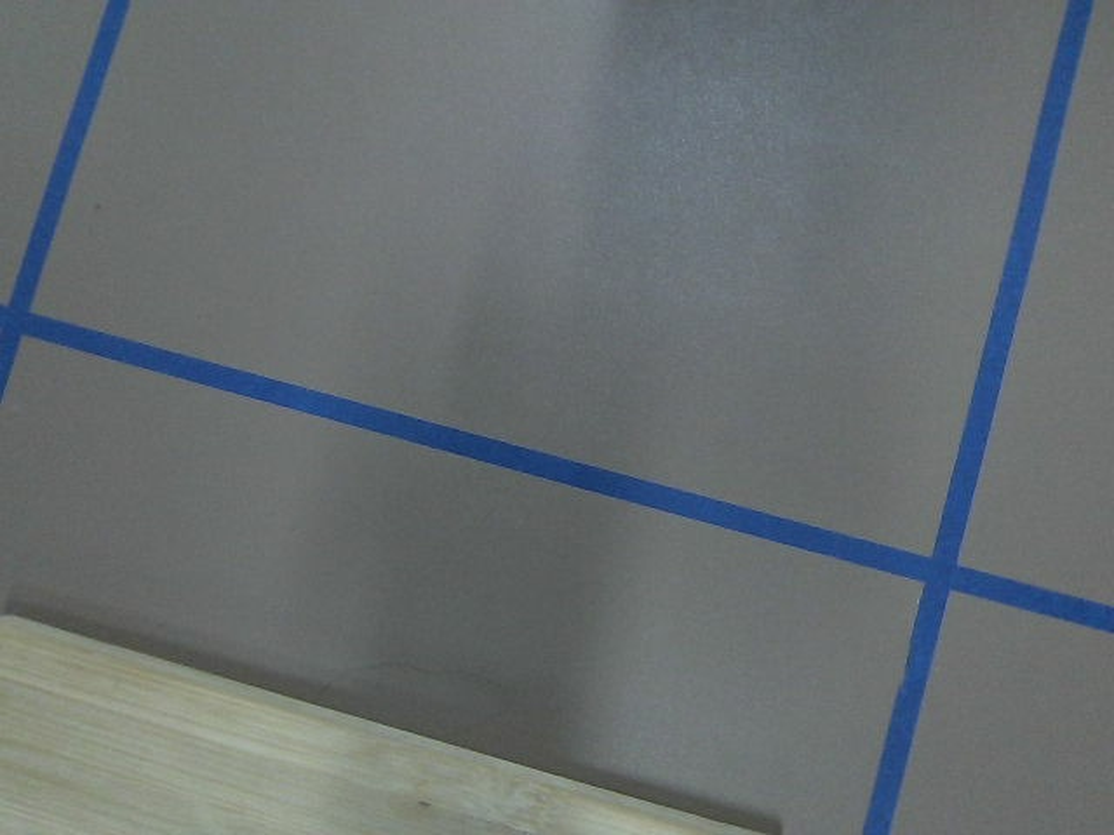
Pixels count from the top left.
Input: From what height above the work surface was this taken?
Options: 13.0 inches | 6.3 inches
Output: 13.0 inches
